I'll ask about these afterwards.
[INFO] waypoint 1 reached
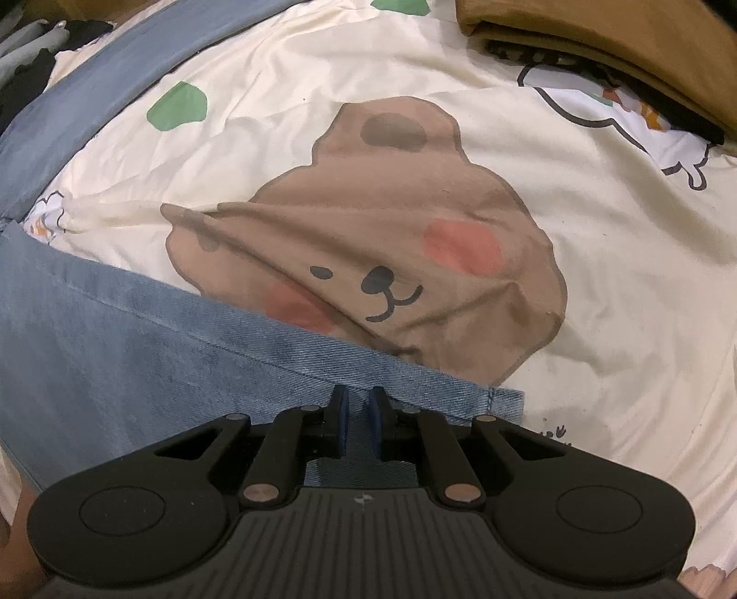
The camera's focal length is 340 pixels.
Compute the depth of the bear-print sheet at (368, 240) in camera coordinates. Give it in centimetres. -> 16.2 centimeters.
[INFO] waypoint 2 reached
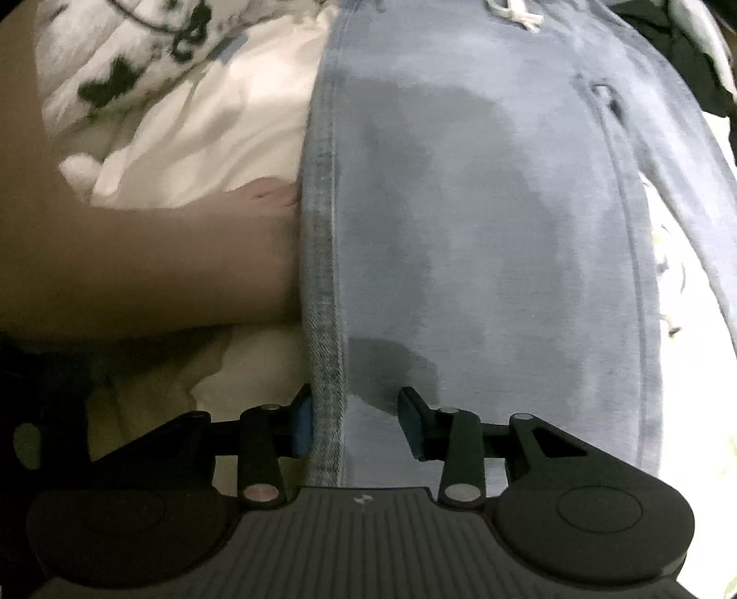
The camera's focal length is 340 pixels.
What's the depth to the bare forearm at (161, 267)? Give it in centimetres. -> 13.3 centimeters.
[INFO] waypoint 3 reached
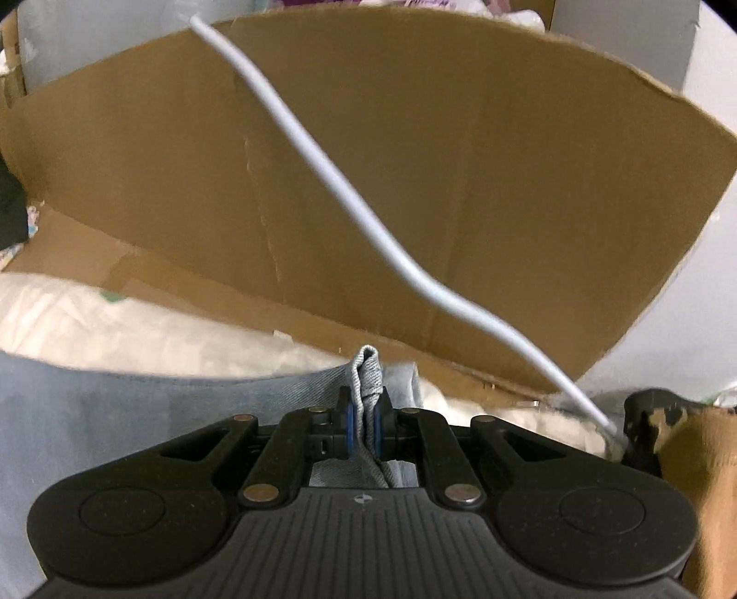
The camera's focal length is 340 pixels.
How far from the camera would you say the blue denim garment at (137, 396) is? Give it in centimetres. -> 19.0 centimeters.
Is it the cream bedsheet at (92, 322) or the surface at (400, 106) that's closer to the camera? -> The surface at (400, 106).
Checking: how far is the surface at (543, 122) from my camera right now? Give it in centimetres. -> 9.8 centimeters.
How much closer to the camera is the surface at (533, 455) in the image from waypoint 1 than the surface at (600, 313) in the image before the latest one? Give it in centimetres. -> 9.7 centimeters.
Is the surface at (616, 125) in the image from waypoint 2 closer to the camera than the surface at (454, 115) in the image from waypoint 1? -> Nope.
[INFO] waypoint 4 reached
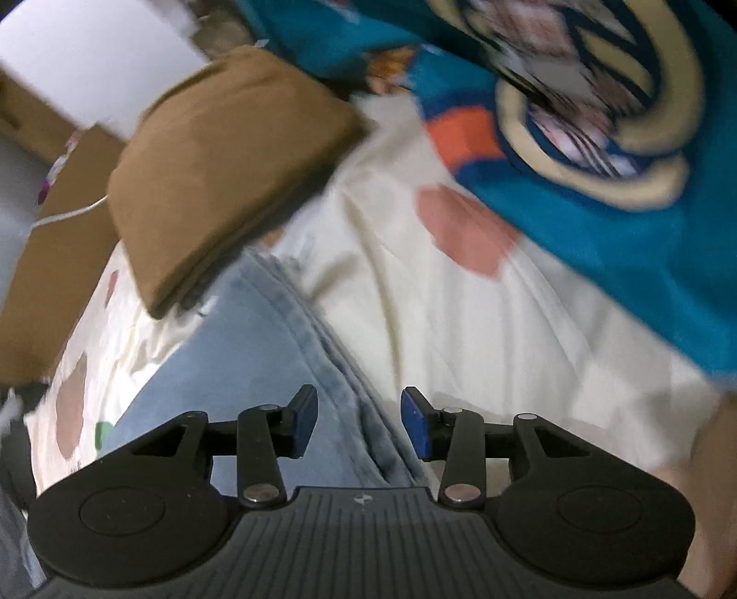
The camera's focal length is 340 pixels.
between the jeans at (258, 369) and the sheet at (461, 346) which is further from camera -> The jeans.
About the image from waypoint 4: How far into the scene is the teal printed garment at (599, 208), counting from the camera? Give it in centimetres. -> 14.7 centimeters.
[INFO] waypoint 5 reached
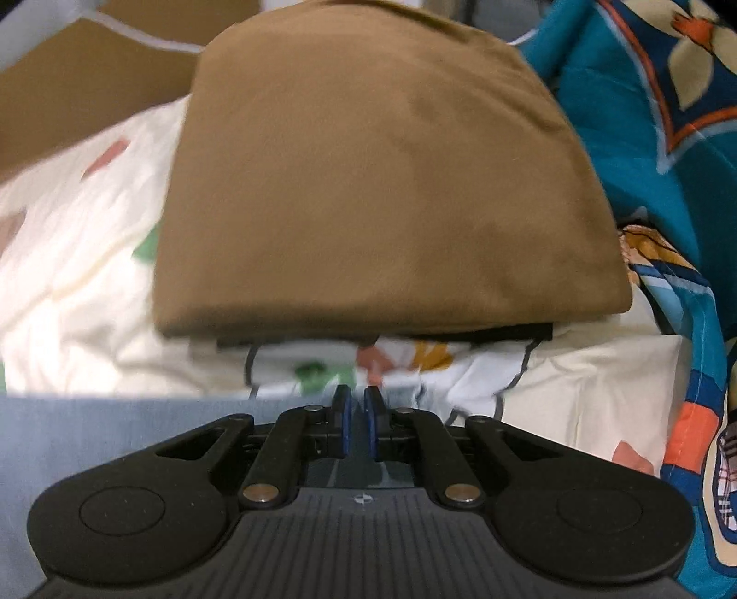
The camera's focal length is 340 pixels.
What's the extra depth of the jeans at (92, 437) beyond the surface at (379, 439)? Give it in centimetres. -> 5.1 centimeters.
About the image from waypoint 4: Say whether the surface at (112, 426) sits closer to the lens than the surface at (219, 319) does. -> Nope.
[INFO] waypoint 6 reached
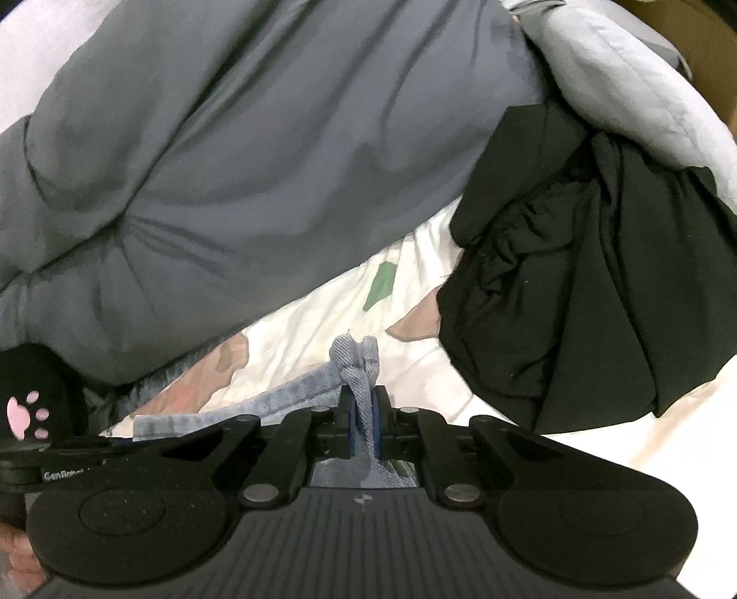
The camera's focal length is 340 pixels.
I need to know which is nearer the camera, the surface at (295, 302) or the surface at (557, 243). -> The surface at (557, 243).
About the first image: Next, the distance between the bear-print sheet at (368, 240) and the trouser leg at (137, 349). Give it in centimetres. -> 14.6 centimeters.
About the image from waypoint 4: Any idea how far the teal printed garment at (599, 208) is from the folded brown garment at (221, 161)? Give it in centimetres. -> 30.1 centimeters.
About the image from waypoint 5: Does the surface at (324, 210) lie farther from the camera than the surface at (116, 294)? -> Nope.
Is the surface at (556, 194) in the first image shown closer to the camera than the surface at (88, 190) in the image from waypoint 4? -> Yep.
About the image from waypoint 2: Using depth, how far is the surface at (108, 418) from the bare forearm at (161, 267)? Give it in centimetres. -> 10.1 centimeters.
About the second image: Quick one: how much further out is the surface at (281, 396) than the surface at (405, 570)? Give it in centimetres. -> 12.3 centimeters.
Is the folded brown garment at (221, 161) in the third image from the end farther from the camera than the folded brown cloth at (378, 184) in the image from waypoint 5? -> Yep.
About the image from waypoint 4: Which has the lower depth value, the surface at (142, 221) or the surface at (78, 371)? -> The surface at (142, 221).
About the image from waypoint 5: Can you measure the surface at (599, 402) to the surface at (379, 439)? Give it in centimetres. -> 15.5 centimeters.
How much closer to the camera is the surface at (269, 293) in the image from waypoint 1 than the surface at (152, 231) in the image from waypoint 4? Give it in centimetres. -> 11.7 centimeters.
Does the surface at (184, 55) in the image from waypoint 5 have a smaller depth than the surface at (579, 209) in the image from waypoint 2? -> Nope.
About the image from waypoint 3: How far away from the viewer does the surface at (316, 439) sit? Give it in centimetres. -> 8.6 centimeters.
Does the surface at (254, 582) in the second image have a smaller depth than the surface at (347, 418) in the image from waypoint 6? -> Yep.
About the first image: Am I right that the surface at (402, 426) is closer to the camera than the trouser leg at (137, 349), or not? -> Yep.
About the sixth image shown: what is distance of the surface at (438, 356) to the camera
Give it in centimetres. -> 27.3 centimeters.
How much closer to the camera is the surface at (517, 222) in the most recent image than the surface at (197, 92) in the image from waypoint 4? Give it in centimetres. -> 9.5 centimeters.
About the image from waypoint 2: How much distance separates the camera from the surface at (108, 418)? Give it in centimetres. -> 15.1 centimeters.
